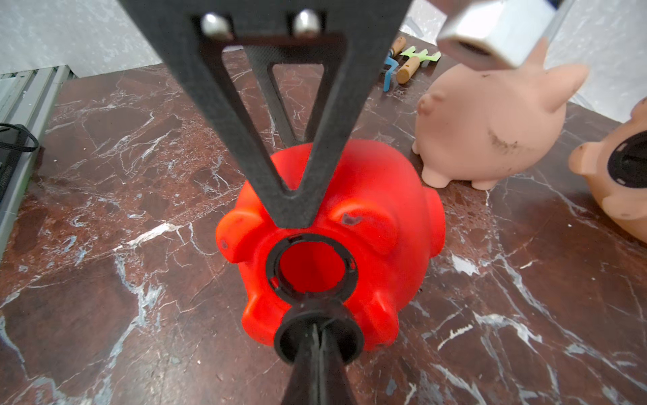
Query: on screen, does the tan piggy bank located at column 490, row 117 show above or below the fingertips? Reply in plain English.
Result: In the photo, the tan piggy bank located at column 490, row 117 is above the fingertips.
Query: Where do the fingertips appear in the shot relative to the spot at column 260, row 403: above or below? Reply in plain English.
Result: The fingertips appear above the spot at column 260, row 403 in the shot.
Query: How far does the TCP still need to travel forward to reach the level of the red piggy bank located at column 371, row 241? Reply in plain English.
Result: The axial distance from the jaws to the red piggy bank located at column 371, row 241 is 0.5 inches.
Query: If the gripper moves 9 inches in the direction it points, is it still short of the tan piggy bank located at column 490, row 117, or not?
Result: no
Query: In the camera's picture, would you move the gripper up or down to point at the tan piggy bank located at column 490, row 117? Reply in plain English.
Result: In this camera frame, the fingers aim at the tan piggy bank located at column 490, row 117 once they move up.
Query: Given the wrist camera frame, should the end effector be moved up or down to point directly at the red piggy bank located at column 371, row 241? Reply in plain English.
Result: To point right at the red piggy bank located at column 371, row 241, the image-frame shift for the gripper is up.
